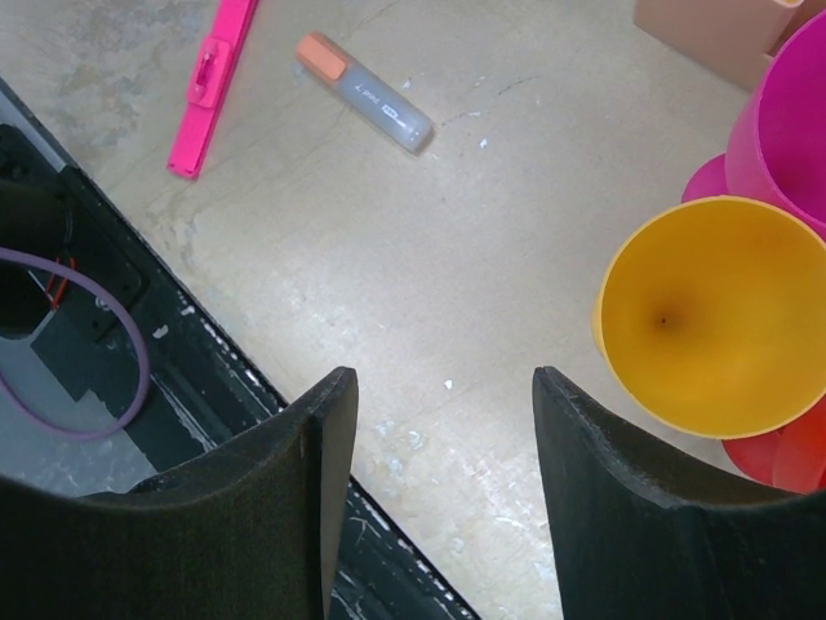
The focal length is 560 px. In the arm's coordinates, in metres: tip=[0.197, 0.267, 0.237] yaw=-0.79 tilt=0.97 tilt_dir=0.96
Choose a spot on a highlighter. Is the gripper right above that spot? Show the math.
Highlighter: at (336, 67)
Where the gripper would land: (533, 360)
Gap right in the picture ~ -0.132 m
Gap up in the picture ~ 0.202 m
Picture right, in the arm's axes = (cos(yaw), sin(yaw)) = (cos(-0.79), sin(-0.79)) = (0.704, -0.710)
Picture up, in the arm's axes = (-sin(yaw), cos(yaw)) = (0.710, 0.704)
Move = gap right * picture right + gap up * picture up = -0.132 * (0.704, -0.710) + 0.202 * (0.710, 0.704) = (0.050, 0.236) m
New position = tip + move = (0.197, 0.267) + (0.050, 0.236) = (0.247, 0.503) m
Distance to move = sqrt(0.050**2 + 0.236**2) = 0.241 m
Lined up (within 0.02 m)? 0.241 >= 0.02, so no
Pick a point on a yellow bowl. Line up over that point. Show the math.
Yellow bowl: at (723, 322)
Where the gripper would land: (533, 360)
Gap right in the picture ~ 0.099 m
Gap up in the picture ~ 0.020 m
Picture right, in the arm's axes = (cos(yaw), sin(yaw)) = (cos(-0.79), sin(-0.79)) = (0.704, -0.710)
Picture up, in the arm's axes = (-sin(yaw), cos(yaw)) = (0.710, 0.704)
Move = gap right * picture right + gap up * picture up = 0.099 * (0.704, -0.710) + 0.020 * (0.710, 0.704) = (0.084, -0.056) m
New position = tip + move = (0.197, 0.267) + (0.084, -0.056) = (0.281, 0.211) m
Distance to move = sqrt(0.084**2 + (-0.056)**2) = 0.101 m
Lined up already (within 0.02 m)? 0.101 >= 0.02, so no
